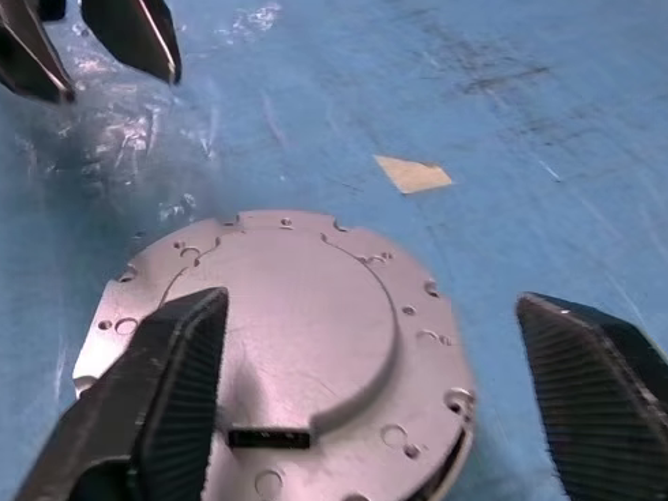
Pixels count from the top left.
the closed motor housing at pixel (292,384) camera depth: 11 cm
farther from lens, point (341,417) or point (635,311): point (635,311)
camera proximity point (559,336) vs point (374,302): point (559,336)
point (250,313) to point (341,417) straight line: 3 cm
